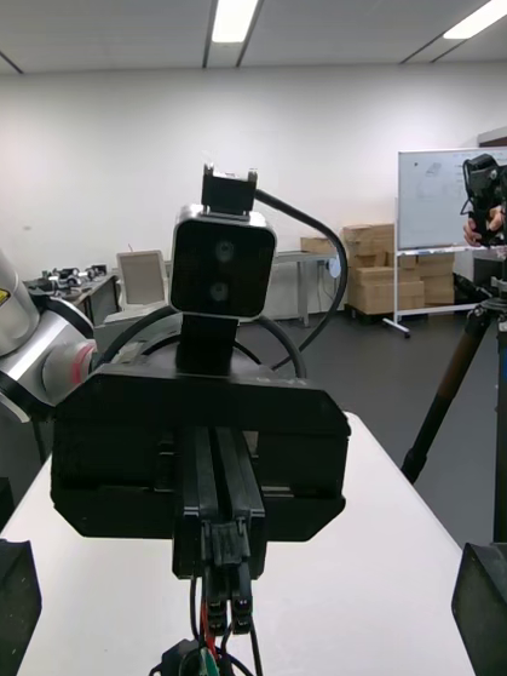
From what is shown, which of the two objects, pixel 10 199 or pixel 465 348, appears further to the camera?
pixel 10 199

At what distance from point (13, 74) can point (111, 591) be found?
5.02 m

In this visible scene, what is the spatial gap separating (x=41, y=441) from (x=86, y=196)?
111.80 inches

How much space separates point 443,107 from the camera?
471.9 cm

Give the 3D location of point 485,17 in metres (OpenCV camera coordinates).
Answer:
(1.953, -2.693, 3.893)

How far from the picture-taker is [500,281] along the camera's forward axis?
37.20 inches

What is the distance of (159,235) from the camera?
182.33 inches

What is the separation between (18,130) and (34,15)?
1224mm

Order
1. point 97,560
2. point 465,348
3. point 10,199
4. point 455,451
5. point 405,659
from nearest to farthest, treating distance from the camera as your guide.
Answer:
1. point 405,659
2. point 97,560
3. point 465,348
4. point 455,451
5. point 10,199

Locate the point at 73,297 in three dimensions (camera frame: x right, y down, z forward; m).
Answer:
(-1.286, -0.290, 3.377)

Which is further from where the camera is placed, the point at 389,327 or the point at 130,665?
the point at 389,327

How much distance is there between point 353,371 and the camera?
3574 millimetres

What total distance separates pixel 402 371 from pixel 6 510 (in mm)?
2656

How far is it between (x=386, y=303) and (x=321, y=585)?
417.2cm

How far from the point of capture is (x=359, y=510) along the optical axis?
2.642 feet

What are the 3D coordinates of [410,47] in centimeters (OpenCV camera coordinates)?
(147.6, -272.2, 435.9)

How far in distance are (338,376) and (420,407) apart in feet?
2.46

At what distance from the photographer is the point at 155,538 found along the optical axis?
18.5 centimetres

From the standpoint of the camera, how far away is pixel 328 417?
190 millimetres

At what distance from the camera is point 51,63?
418.8 centimetres

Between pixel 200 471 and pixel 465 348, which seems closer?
pixel 200 471

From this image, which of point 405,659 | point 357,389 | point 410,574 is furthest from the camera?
point 357,389

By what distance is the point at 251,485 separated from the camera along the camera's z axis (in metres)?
0.15
